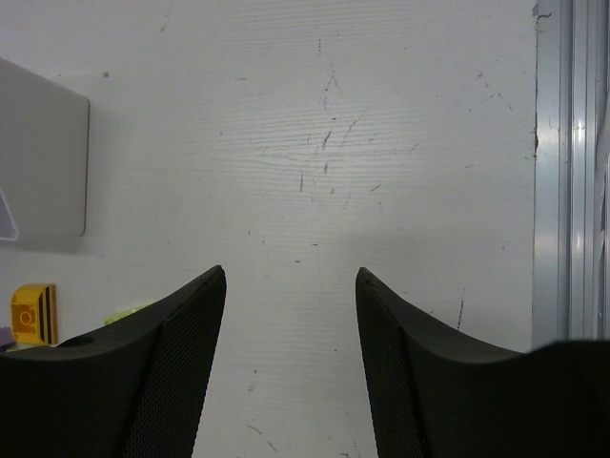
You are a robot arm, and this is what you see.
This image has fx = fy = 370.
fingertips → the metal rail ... 260 mm
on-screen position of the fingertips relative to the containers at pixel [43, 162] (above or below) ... Below
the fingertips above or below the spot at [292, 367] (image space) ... Above
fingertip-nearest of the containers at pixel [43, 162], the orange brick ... The containers
